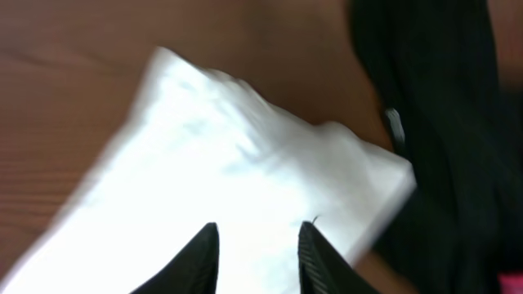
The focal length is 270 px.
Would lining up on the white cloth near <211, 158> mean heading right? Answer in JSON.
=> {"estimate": false}
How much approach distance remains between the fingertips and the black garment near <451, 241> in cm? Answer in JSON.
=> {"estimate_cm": 16.2}
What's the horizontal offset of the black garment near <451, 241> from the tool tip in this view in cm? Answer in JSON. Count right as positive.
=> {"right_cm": 22.3}
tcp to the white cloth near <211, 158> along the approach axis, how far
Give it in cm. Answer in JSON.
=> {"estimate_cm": 22.3}
